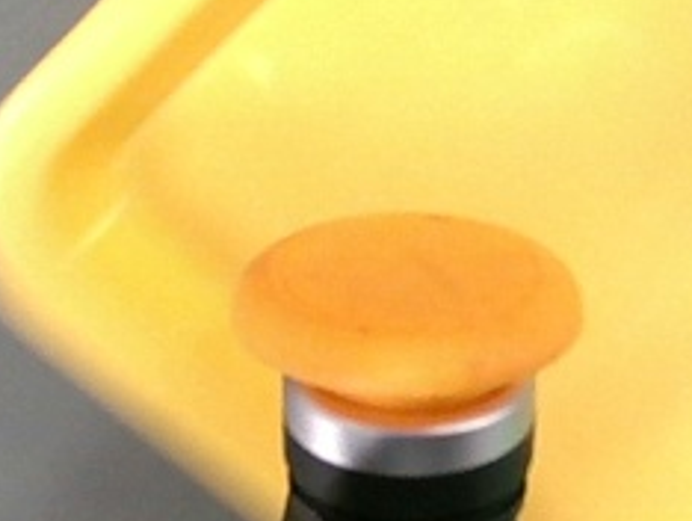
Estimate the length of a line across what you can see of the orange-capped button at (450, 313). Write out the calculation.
True span ≈ 4.1 cm
Endpoints: (235, 313), (581, 313)
Span in pixels = 581 − 235 = 346 px
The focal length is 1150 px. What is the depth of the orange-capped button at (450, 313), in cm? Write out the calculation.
Depth = focal length × true span / span in pixels = 1150 × 4.1 / 346 = 13.6 cm
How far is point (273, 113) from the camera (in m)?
0.261
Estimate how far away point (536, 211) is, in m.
0.275
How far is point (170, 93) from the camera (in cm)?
25.7
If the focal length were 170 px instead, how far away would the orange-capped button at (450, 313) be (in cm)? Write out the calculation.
Depth = focal length × true span / span in pixels = 170 × 4.1 / 346 = 2.0 cm
